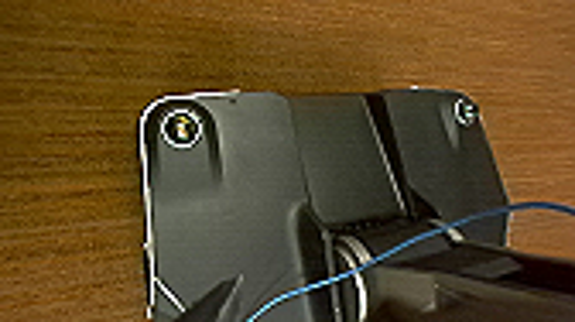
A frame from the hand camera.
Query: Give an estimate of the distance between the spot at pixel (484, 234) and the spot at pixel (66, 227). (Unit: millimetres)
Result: 732
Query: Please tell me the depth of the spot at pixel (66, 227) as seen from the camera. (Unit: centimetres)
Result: 51.5
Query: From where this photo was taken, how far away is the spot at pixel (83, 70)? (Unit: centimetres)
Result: 66.8
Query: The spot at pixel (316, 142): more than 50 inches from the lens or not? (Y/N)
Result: N
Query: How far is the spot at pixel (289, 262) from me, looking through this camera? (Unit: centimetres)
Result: 43.8
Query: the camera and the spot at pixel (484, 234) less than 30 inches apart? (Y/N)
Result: Y
